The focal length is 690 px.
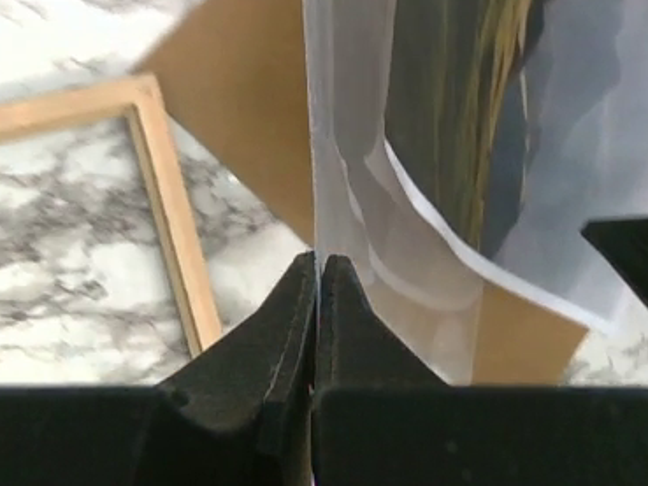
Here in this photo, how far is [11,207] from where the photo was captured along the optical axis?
15.23 inches

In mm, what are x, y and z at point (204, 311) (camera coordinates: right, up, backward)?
(-71, -40, -420)

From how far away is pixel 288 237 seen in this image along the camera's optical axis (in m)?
0.458

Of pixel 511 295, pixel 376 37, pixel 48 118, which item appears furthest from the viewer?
pixel 511 295

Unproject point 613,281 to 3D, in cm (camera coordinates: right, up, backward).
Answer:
(25.0, -3.3, -58.6)

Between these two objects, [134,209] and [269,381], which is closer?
[269,381]

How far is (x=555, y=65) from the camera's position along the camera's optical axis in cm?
52.9

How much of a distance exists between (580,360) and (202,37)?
1.333ft

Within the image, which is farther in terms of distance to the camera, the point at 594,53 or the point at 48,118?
the point at 594,53

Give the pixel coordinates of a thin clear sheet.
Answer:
(350,16)

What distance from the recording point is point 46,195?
15.48 inches

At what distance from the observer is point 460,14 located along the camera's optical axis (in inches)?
19.02

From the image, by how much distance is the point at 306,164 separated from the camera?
1.488 ft

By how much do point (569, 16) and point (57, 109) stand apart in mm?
391

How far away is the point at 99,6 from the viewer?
0.390m

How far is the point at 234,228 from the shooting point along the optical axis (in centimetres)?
44.3

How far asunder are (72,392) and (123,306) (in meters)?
0.400

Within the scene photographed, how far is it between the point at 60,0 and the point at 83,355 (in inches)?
8.02
